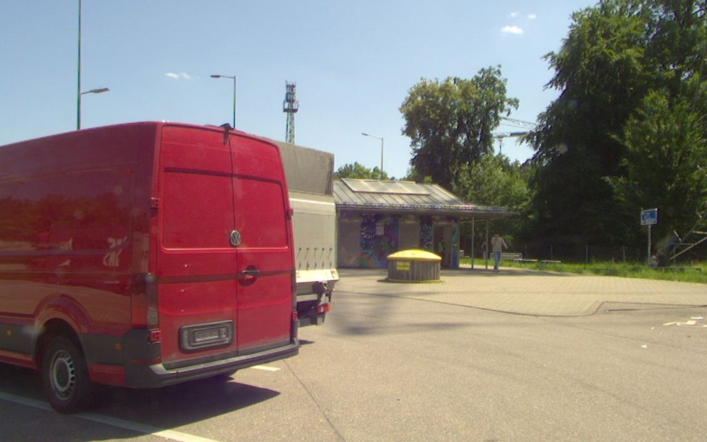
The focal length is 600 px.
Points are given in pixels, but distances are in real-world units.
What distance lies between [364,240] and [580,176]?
31.5 metres

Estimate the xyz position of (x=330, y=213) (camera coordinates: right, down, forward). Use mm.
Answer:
(-365, -102, 9487)

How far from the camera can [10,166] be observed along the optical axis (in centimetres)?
622

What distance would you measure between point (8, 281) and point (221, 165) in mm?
2513

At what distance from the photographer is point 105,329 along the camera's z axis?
16.4 ft

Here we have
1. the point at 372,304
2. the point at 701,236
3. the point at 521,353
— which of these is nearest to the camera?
the point at 521,353

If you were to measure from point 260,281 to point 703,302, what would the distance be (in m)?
14.0

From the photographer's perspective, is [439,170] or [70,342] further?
[439,170]

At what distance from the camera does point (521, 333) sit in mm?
10274

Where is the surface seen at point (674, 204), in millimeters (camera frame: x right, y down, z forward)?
(16264, -818, 31224)

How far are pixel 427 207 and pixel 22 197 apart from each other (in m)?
23.8

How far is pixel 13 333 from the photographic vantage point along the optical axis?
581 centimetres

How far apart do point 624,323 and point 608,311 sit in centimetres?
215

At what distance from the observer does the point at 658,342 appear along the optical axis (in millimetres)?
9449

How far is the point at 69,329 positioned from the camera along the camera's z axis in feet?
19.0

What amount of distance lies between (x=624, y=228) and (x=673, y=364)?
45087mm

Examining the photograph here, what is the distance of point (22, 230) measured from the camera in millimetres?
5888

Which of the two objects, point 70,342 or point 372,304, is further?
point 372,304

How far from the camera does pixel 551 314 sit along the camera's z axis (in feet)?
43.5

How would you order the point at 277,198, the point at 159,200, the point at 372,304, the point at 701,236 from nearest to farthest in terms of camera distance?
the point at 159,200 → the point at 277,198 → the point at 372,304 → the point at 701,236

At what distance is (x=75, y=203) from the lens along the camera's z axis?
17.8ft

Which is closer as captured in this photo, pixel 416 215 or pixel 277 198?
pixel 277 198

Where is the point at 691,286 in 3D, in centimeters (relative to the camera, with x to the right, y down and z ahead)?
(1162, 217, 2110)
